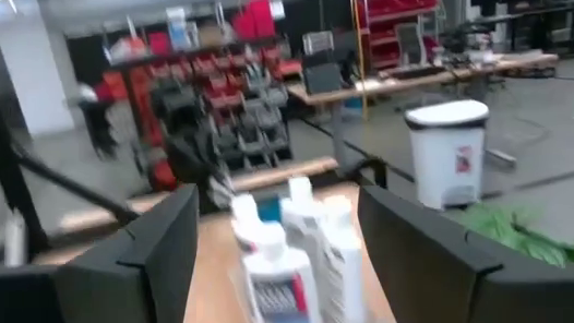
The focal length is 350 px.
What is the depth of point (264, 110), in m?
2.414
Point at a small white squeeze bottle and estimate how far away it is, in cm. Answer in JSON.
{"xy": [284, 301], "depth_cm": 33.8}
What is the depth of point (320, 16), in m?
4.833
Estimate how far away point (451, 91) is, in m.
4.305
